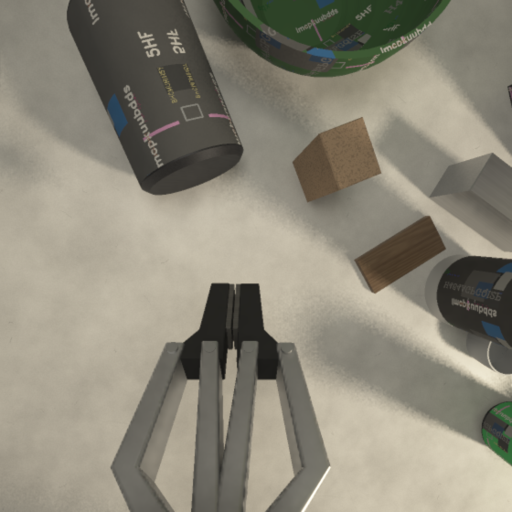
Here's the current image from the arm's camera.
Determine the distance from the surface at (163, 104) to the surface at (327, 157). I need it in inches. 3.9
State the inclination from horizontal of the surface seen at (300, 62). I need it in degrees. 83
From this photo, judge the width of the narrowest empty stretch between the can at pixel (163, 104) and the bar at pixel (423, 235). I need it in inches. 5.1
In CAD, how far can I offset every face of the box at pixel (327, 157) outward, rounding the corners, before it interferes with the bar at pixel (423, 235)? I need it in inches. 2.4
